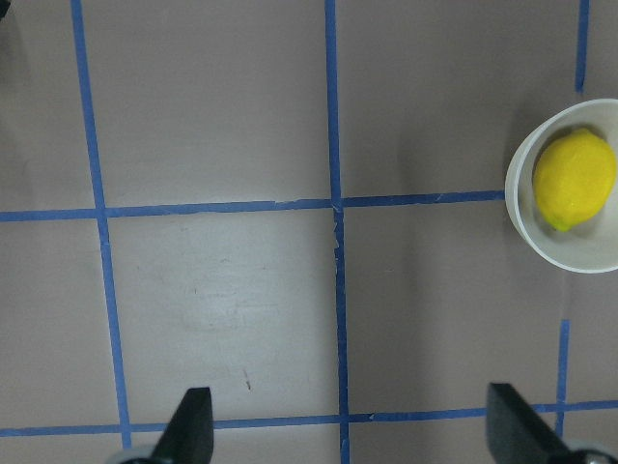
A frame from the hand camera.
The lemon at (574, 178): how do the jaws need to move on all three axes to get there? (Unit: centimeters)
right by 21.8 centimetres, up by 7.9 centimetres, forward by 24.8 centimetres
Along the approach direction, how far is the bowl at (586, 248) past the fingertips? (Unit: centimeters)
27.4 centimetres
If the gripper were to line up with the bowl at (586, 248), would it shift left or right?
right
